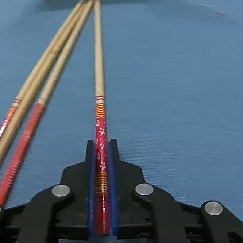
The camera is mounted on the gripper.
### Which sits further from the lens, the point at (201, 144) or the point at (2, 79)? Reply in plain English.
The point at (2, 79) is farther.

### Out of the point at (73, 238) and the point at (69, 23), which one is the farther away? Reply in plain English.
The point at (69, 23), by depth.

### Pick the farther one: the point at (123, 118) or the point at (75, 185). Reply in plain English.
The point at (123, 118) is further away.

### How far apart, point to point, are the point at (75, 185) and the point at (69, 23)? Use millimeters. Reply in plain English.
roughly 180 mm

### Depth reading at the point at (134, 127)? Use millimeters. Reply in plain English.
About 138 mm from the camera.

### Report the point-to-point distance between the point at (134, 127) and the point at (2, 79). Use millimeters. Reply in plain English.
They're about 134 mm apart.

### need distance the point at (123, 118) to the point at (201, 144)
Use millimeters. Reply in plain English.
I get 51 mm.

